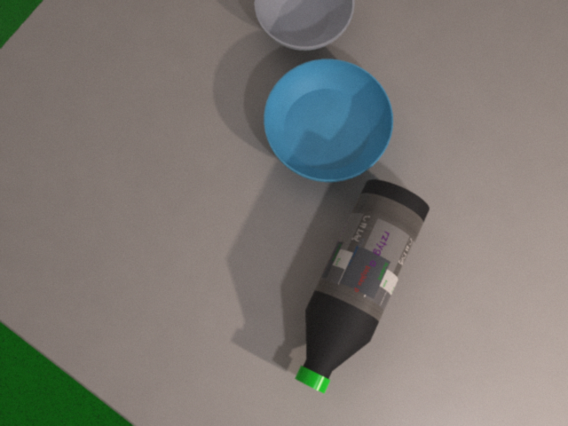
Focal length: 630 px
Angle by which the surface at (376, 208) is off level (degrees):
26
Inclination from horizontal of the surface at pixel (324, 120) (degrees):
0
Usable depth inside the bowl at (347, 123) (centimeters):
2.9
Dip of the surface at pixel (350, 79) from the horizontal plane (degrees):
51
